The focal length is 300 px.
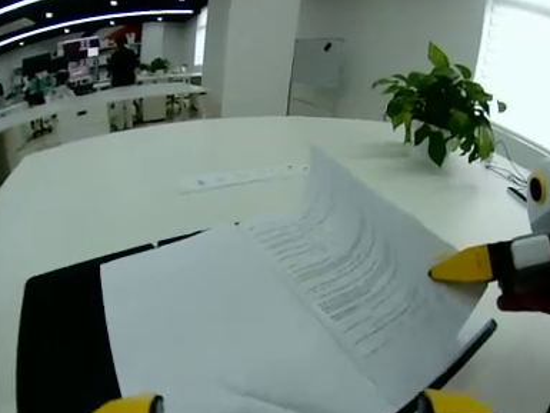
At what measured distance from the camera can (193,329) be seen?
0.805ft

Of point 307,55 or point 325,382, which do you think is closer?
point 325,382

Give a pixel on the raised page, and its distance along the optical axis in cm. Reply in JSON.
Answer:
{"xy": [359, 262], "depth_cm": 33.5}

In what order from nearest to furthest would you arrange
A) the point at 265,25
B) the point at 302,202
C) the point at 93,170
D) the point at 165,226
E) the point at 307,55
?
1. the point at 165,226
2. the point at 302,202
3. the point at 93,170
4. the point at 265,25
5. the point at 307,55

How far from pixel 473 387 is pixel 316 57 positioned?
11.798 ft

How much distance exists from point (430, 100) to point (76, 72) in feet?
16.573

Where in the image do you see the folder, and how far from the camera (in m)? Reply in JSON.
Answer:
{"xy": [60, 347], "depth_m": 0.205}

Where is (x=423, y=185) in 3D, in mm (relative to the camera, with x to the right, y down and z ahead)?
(358, -63, 671)

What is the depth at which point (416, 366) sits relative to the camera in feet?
0.700

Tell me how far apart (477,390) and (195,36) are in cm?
810.1

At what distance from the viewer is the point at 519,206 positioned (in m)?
0.687

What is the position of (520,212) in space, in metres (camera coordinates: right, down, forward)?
(0.686, -0.019, 0.642)

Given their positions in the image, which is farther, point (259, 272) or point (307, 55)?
point (307, 55)

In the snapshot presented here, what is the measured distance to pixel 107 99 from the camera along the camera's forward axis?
201.4cm

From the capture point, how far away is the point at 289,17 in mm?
2628

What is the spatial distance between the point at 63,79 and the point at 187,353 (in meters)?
5.252

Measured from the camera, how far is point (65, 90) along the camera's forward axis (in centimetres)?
241.0

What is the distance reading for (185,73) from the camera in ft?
16.911

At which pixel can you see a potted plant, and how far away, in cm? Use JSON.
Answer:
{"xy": [445, 105], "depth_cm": 74.2}

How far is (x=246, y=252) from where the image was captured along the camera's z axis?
1.152 feet
